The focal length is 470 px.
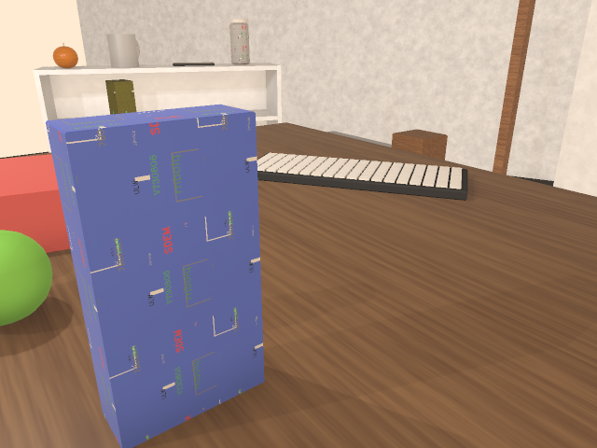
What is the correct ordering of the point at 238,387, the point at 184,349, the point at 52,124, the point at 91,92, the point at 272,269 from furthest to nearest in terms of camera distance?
the point at 91,92 → the point at 272,269 → the point at 238,387 → the point at 184,349 → the point at 52,124

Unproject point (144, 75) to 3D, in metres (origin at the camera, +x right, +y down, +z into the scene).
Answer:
(-0.560, -0.540, 1.718)

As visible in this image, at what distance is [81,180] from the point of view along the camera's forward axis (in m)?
0.211

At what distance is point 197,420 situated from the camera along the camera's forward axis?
0.292 meters

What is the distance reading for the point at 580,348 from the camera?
1.176 feet

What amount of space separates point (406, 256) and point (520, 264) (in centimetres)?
11.5

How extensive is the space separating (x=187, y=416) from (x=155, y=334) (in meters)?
0.066

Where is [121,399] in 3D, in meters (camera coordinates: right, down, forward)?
(-0.096, 0.096, 0.257)

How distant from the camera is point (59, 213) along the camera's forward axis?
1.657ft

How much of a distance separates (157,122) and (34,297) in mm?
232

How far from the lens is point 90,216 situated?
218 mm

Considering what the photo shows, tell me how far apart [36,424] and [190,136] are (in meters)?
0.203

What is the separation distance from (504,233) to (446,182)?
15.8cm

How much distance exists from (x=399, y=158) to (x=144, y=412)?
0.736m

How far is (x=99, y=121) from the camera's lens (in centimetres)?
22.6

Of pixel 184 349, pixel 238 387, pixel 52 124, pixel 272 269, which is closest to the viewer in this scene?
pixel 52 124

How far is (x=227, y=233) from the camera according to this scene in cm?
26.8

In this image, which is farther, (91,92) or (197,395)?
(91,92)

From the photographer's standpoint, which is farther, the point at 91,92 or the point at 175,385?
the point at 91,92

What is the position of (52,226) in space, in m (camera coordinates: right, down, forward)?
(-0.263, 0.002, 0.507)

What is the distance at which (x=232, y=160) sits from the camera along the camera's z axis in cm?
25.6

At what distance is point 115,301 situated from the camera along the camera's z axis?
23.8cm
